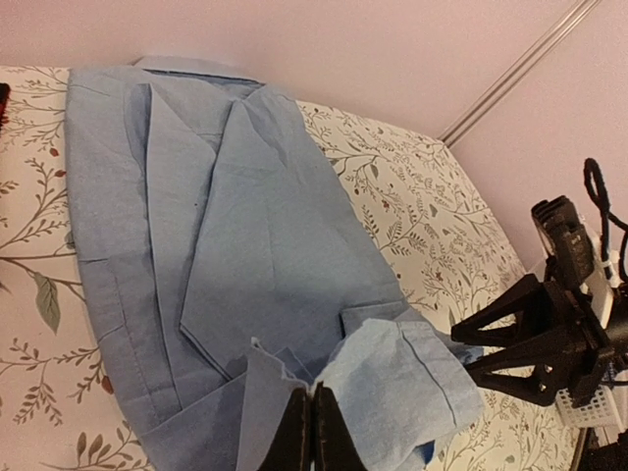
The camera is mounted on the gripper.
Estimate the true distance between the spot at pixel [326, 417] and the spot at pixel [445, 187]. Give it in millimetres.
About 573 millimetres.
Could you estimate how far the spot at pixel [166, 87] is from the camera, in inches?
Looks like 11.1 inches.
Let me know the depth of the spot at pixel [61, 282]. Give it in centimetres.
About 16.5 centimetres.
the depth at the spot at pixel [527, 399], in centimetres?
It's about 18.3 centimetres away.
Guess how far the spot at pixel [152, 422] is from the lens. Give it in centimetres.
It's about 14.7 centimetres away.
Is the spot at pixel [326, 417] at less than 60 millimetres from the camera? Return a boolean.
false
